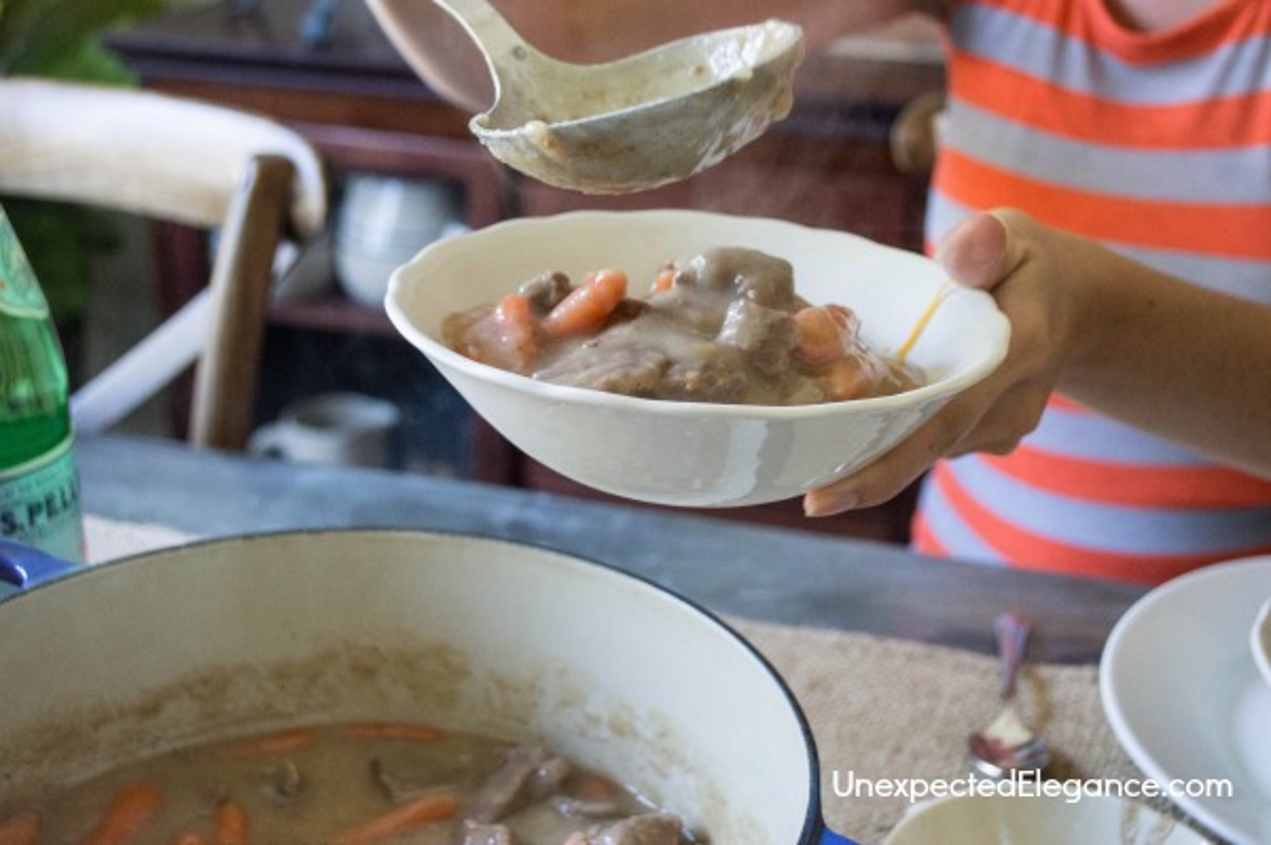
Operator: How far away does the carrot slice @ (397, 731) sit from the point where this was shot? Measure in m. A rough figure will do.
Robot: Roughly 0.68 m.
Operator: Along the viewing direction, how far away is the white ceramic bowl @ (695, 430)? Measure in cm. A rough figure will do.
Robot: Approximately 55 cm.
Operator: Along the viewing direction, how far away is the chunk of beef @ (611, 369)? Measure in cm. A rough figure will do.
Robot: 58 cm from the camera.
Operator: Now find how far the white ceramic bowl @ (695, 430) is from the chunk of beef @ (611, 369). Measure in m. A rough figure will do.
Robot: It comes to 0.04 m.
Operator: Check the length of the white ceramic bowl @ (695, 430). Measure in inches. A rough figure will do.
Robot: Best guess, 6 in.
